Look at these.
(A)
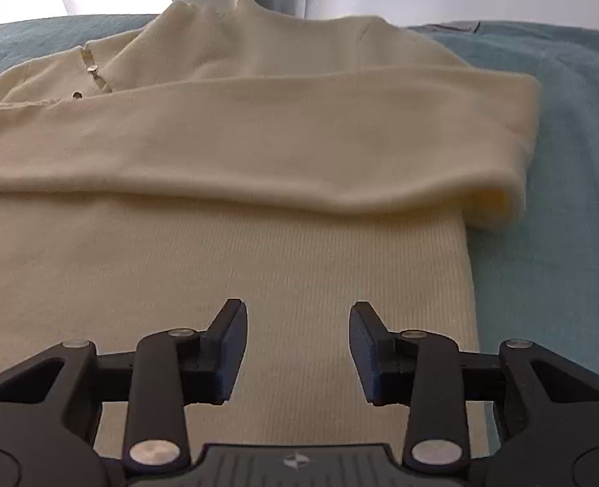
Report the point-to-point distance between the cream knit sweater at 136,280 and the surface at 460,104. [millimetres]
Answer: 194 mm
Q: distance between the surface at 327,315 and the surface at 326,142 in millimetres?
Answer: 105 mm
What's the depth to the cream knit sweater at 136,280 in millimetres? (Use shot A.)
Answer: 201 mm
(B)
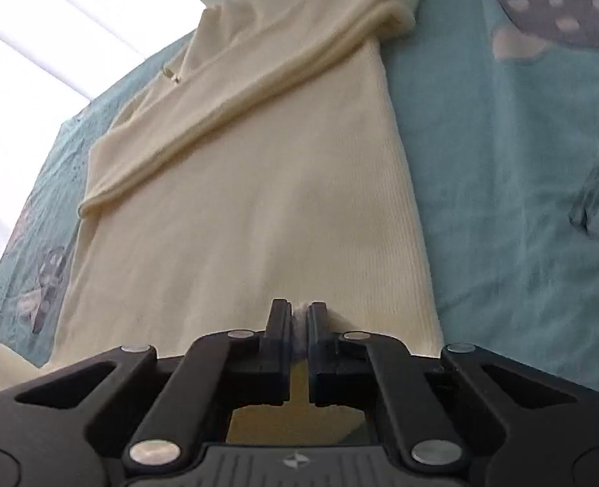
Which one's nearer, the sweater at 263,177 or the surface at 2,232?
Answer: the sweater at 263,177
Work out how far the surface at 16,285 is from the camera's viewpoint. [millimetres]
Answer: 602 mm
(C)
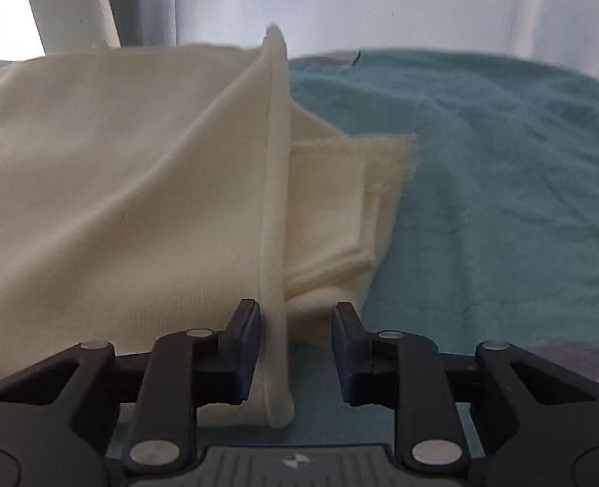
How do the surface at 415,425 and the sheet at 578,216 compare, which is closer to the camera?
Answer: the surface at 415,425
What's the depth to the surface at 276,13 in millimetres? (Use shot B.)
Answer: 420 mm
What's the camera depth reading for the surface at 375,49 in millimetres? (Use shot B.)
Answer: 291 mm
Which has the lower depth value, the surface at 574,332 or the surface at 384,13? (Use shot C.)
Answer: the surface at 574,332
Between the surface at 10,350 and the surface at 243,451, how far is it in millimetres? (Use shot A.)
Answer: 171 mm
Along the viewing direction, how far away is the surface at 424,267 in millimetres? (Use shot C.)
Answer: 212 mm
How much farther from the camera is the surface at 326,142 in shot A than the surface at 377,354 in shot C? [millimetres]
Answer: 151 mm
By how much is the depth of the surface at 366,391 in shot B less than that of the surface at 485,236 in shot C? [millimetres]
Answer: 132 mm
